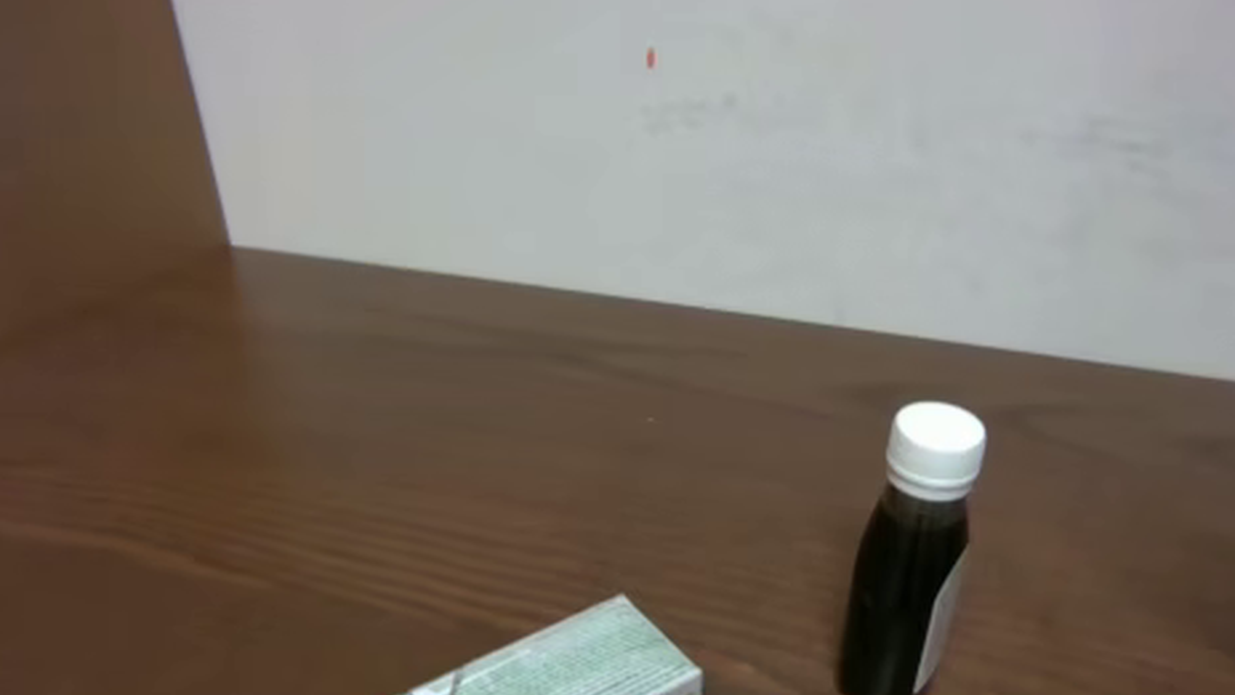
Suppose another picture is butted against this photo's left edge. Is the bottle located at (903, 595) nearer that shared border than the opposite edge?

no

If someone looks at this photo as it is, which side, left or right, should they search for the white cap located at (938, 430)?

right

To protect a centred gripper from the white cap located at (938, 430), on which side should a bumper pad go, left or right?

right

